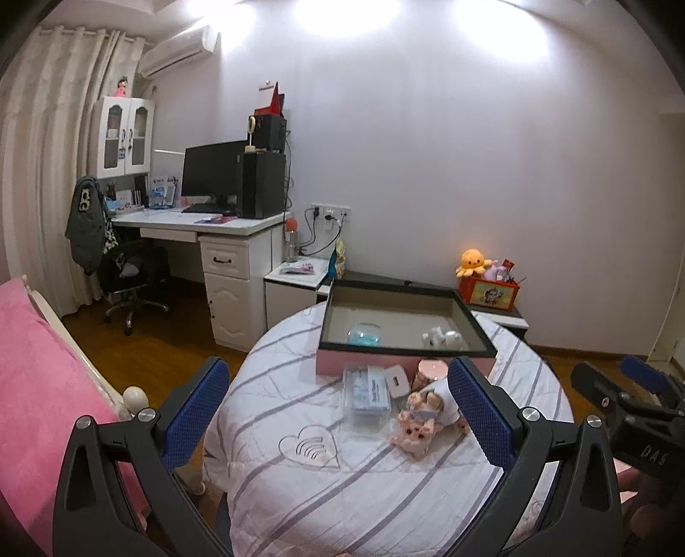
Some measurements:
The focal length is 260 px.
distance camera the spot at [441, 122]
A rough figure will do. approx. 122 centimeters
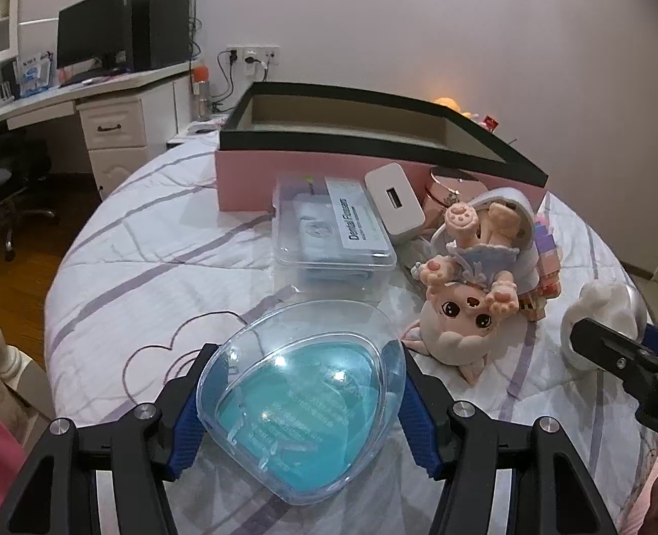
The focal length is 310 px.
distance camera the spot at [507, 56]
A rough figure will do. approx. 104 centimeters
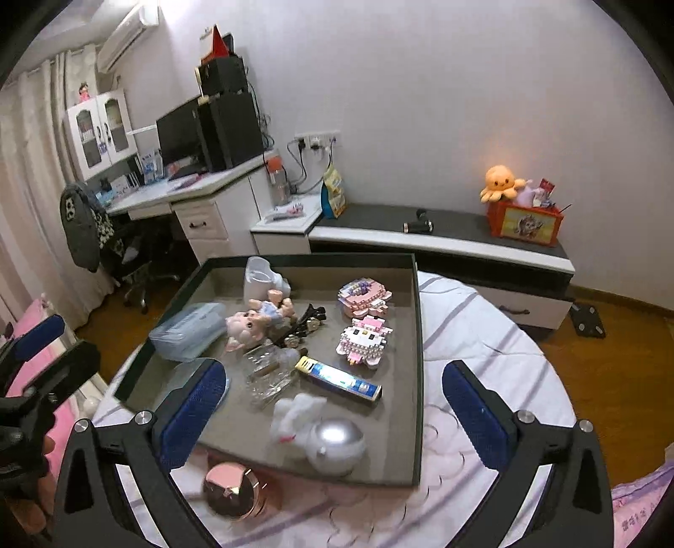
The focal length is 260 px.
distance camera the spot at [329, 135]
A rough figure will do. approx. 112 centimeters
